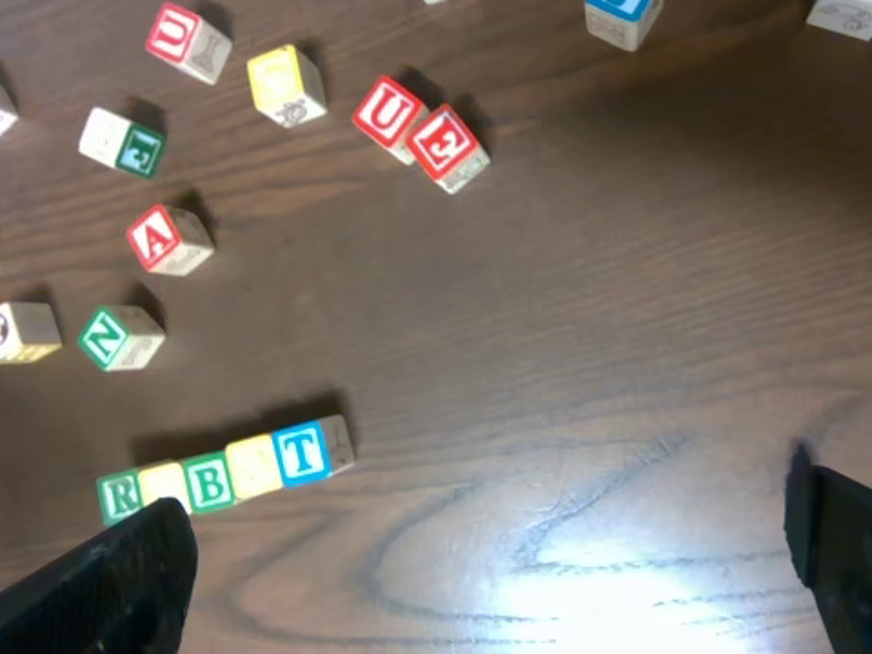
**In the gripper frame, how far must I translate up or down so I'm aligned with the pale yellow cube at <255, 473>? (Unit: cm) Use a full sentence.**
For the arm to point straight at the pale yellow cube at <255, 473>, its up/down shift in the gripper frame is 13.3 centimeters down.

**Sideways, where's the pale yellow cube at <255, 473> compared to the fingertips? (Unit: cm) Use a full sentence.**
The side-to-side move that centers the gripper on the pale yellow cube at <255, 473> is 12.1 centimeters to the left.

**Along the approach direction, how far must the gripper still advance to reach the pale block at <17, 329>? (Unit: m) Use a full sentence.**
To be level with the pale block at <17, 329>, the gripper must still advance 0.253 meters.

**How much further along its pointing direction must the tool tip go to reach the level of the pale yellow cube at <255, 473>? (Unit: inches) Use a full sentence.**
The approach-axis offset between the TCP and the pale yellow cube at <255, 473> is 7.2 inches.

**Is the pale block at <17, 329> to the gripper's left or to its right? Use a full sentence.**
Relative to the gripper, the pale block at <17, 329> is on the left.

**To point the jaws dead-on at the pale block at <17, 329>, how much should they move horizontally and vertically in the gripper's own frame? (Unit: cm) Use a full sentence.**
The in-plane displacement from the gripper axis to the pale block at <17, 329> amounts to 28.6 centimeters to the left and 8.2 centimeters down.

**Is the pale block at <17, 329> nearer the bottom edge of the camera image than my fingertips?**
No.

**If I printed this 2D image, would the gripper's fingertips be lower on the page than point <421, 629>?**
No.

